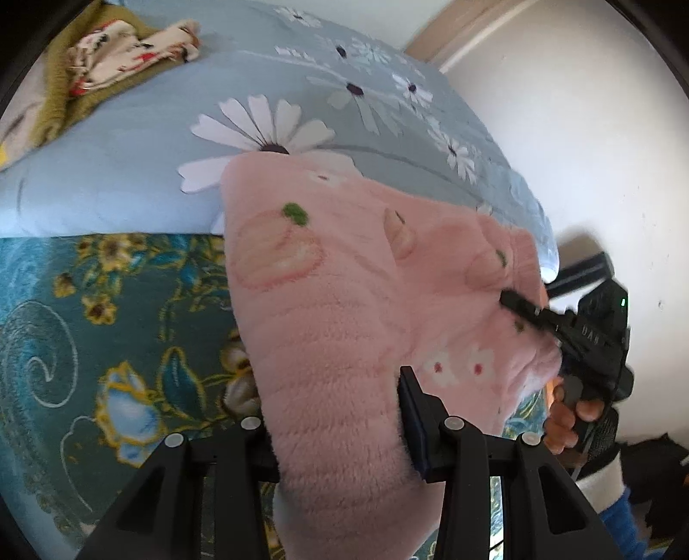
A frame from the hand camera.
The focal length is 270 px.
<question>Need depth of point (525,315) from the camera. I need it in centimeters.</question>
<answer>I'd say 22.5 centimeters.</answer>
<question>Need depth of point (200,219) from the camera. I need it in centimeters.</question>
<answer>The camera is 20.4 centimeters from point (200,219).</answer>
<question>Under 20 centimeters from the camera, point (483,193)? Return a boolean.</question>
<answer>False</answer>
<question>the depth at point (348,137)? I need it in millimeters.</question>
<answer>297 millimeters or so.</answer>
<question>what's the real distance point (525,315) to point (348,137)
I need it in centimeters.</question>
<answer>They're about 29.8 centimeters apart.</answer>
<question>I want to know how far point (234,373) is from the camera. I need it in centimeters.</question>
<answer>Close to 19.8 centimeters.</answer>
